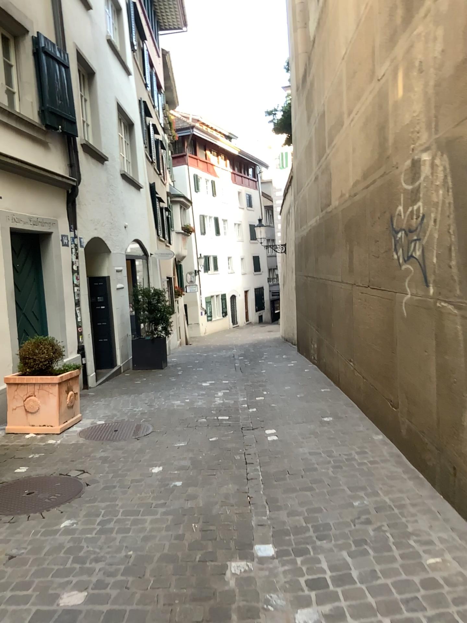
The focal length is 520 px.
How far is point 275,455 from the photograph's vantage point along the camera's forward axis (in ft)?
13.1

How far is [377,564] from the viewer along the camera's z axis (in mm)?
2369

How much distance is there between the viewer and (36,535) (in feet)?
9.32

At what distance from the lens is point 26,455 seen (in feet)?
14.1

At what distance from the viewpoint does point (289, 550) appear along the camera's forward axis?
257cm

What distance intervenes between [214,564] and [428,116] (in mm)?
2621

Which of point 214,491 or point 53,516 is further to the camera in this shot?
point 214,491

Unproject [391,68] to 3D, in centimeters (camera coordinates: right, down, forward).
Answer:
(113, -168, 369)

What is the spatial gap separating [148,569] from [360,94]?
419 centimetres

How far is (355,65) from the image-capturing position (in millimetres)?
4918

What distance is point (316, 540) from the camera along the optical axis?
2.65m

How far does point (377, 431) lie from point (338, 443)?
18.7 inches

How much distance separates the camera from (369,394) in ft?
15.7

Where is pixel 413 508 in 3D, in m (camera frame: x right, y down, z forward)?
(1.00, 1.13, 2.89)

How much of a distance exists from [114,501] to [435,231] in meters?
2.52

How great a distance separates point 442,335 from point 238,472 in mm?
1703

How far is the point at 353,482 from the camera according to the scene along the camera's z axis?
3.36 m

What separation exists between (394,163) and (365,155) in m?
1.01

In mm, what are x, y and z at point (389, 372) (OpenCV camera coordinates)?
(1229, 531, 4086)
